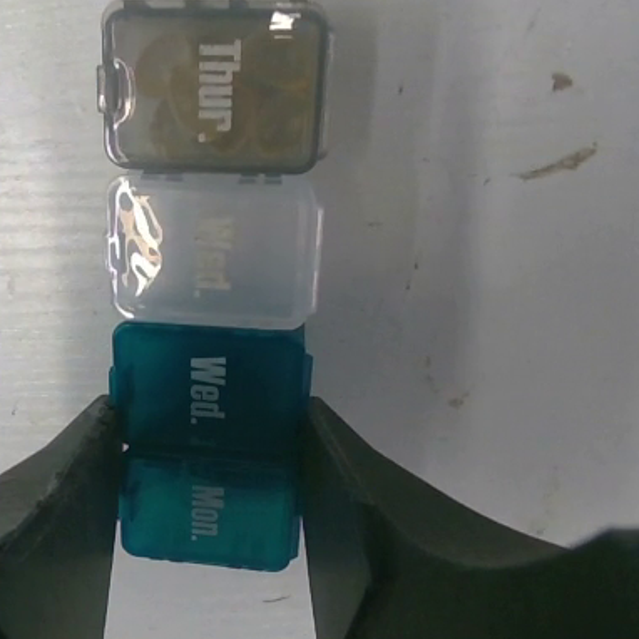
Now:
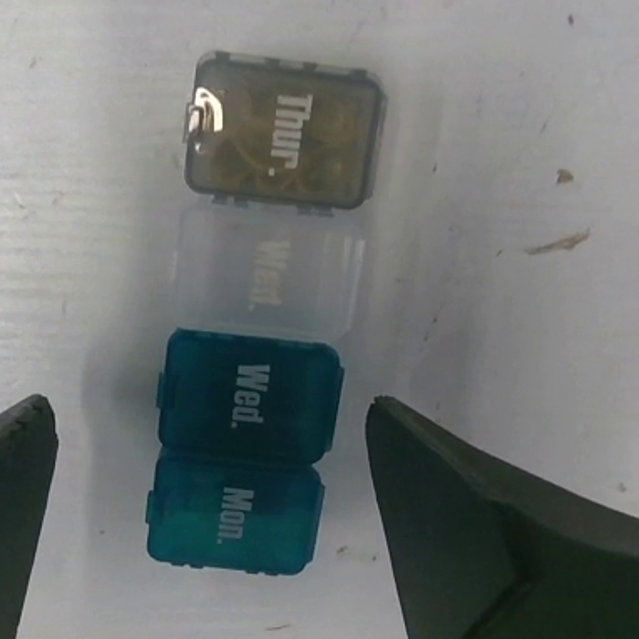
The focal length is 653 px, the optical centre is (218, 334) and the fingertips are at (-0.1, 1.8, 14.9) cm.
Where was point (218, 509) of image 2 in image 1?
[189, 506]
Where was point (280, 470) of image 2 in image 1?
[250, 466]
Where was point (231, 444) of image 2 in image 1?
[195, 440]
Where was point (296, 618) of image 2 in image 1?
[293, 590]
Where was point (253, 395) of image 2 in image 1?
[210, 389]
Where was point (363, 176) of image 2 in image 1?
[315, 131]
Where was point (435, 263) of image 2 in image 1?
[411, 201]
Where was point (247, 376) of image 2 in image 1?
[201, 369]
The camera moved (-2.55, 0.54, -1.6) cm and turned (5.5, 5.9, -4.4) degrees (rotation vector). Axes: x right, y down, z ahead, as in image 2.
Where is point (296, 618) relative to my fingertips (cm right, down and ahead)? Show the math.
Match in image 1: (293, 590)
Lens distortion: small
With the camera's turn undone = (293, 590) rotated by (-5.5, -5.9, 4.4) degrees = (204, 666)
Parallax in x = 204 − 296 = -92 px
Pixels from centre = 204 − 218 = -14 px
Depth = (focal length × move right − pixels from centre × move ahead) / parallax = (653 × (-2.55) − (-14) × (-1.6)) / (-92) = (-1665.15 − 22.4) / (-92) = -1687.55 / (-92) = 18.3 cm
Right of the camera = (x − centre x) × depth / focal length = (296 − 218) × 18.3 / 653 = 2.2 cm
Down from the camera = (y − centre y) × depth / focal length = (618 − 334) × 18.3 / 653 = 8.0 cm
Offset = (right, down, depth) − fingertips = (2.2, 8.0, 18.3) − (-0.1, 1.8, 14.9) = (2.3, 6.2, 3.4) cm
Is that point where the fingertips would close? no
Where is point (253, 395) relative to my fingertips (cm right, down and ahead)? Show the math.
Match in image 1: (210, 389)
Lens distortion: small
With the camera's turn undone = (210, 389) rotated by (-5.5, -5.9, 4.4) degrees = (135, 450)
Parallax in x = 135 − 253 = -118 px
Pixels from centre = 135 − 218 = -83 px
Depth = (focal length × move right − pixels from centre × move ahead) / parallax = (653 × (-2.55) − (-83) × (-1.6)) / (-118) = (-1665.15 − 132.8) / (-118) = -1797.95 / (-118) = 15.2 cm
Right of the camera = (x − centre x) × depth / focal length = (253 − 218) × 15.2 / 653 = 0.8 cm
Down from the camera = (y − centre y) × depth / focal length = (395 − 334) × 15.2 / 653 = 1.4 cm
Offset = (right, down, depth) − fingertips = (0.8, 1.4, 15.2) − (-0.1, 1.8, 14.9) = (0.9, -0.4, 0.3) cm
Is that point where the fingertips would close? yes
